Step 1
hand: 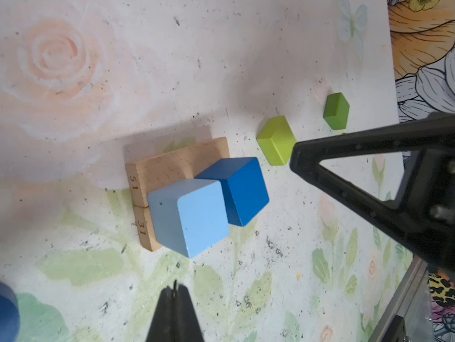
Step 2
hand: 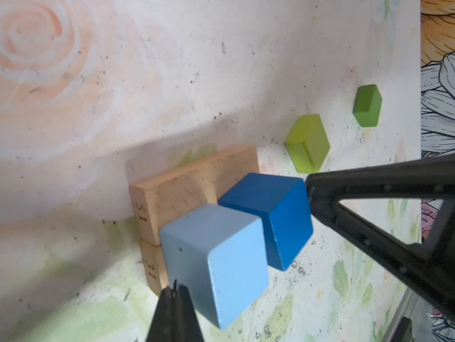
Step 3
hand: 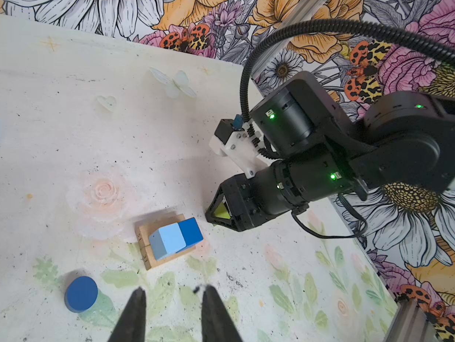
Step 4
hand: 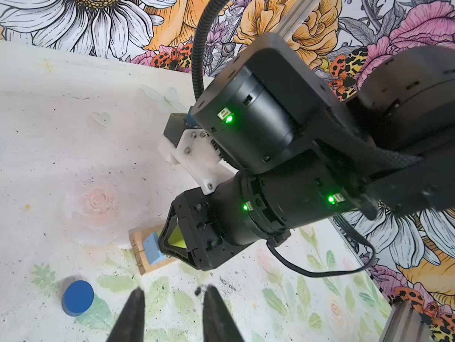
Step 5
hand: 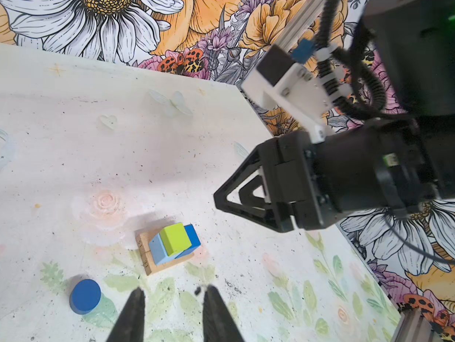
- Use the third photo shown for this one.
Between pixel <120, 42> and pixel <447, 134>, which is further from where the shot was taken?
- pixel <120, 42>
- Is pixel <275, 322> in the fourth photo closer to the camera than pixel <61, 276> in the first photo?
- no
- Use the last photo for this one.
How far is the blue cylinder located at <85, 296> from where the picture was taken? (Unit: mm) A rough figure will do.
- about 242 millimetres
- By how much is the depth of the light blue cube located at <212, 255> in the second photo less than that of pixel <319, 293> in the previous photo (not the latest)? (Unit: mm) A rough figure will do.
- 438 millimetres
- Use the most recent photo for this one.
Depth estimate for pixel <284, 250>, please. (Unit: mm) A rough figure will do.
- about 523 millimetres
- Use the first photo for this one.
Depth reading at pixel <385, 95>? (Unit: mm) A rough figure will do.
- about 480 millimetres
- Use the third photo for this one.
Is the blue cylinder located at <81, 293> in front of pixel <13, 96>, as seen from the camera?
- yes
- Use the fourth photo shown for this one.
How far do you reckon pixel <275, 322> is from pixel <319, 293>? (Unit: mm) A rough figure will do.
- about 145 millimetres
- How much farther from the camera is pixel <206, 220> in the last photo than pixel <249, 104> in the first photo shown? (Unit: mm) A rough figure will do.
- 211 millimetres
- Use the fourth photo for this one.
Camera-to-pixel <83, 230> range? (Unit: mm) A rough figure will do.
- about 287 millimetres
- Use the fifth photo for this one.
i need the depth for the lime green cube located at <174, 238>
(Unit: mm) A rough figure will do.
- about 300 millimetres
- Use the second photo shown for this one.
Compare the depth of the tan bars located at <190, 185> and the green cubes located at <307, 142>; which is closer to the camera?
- the tan bars
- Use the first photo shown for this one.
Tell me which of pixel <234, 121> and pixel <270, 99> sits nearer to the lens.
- pixel <234, 121>
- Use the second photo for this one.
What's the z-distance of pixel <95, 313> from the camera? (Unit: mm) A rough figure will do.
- about 99 millimetres
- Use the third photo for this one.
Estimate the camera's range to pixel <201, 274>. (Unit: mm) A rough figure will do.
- about 350 millimetres
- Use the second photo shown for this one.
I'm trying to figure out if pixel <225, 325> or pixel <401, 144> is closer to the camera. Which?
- pixel <225, 325>
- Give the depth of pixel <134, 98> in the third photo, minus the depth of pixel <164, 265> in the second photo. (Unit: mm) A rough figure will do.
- 323 millimetres
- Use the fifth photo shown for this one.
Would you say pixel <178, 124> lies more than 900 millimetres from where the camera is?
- no
